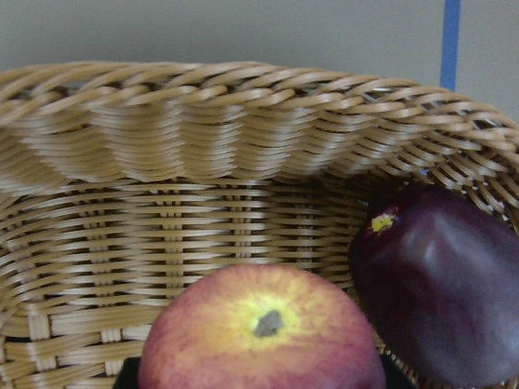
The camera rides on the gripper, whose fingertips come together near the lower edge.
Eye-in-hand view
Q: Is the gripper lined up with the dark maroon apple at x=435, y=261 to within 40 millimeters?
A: no
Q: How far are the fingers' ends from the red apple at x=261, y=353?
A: 39 millimeters
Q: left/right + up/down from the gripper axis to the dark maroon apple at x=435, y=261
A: right by 77 millimeters and up by 37 millimeters
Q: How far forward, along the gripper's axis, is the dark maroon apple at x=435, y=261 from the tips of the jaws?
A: 24 millimeters
